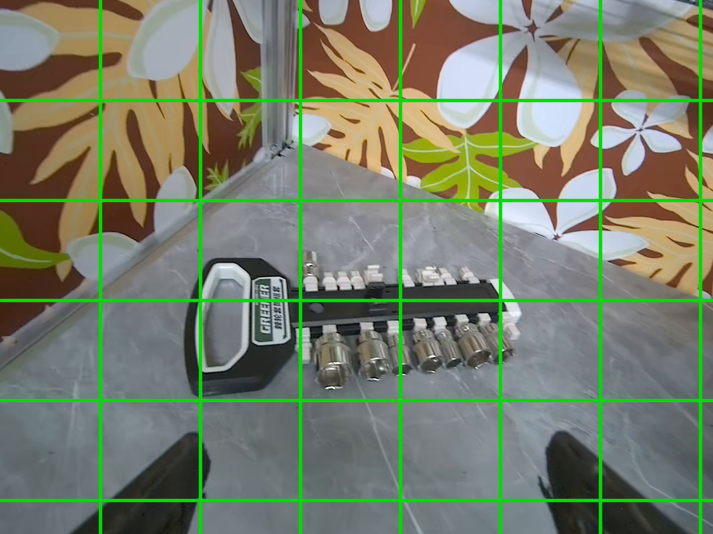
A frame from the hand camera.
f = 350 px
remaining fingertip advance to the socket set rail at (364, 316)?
Around 199mm
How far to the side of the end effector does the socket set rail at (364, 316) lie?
10mm left
